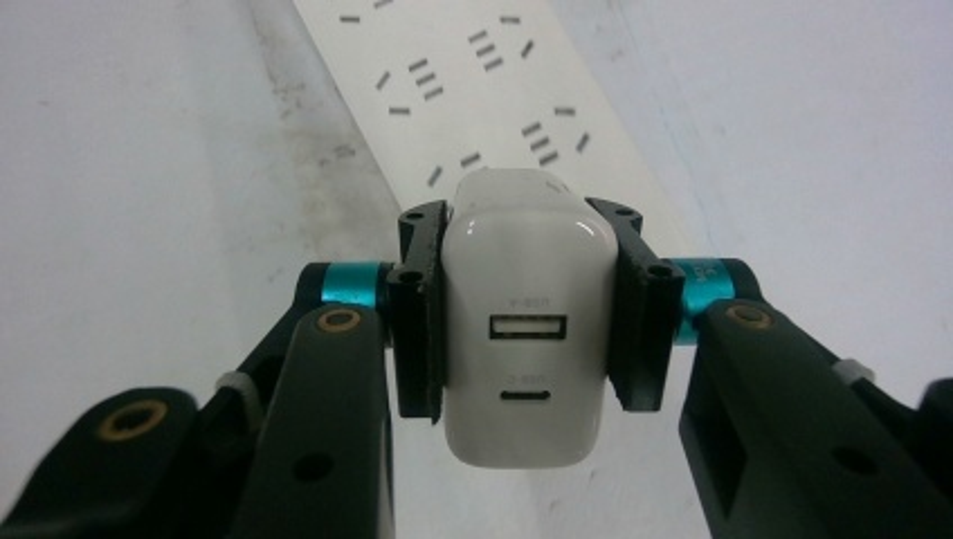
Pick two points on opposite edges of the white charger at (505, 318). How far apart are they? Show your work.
Actual size ≈ 3.1 cm
Endpoints: (445, 316), (609, 323)
Size in pixels = sqrt((609 - 445)^2 + (323 - 316)^2) = 164 px
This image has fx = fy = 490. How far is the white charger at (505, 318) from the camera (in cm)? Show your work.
Depth = focal length * actual size / size in pixels = 490 * 3.1 / 164 = 9.3 cm
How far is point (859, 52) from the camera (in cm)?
21.9
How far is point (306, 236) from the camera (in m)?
0.202
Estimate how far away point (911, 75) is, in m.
0.217
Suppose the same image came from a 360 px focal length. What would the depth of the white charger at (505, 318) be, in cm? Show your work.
Depth = focal length * actual size / size in pixels = 360 * 3.1 / 164 = 6.8 cm
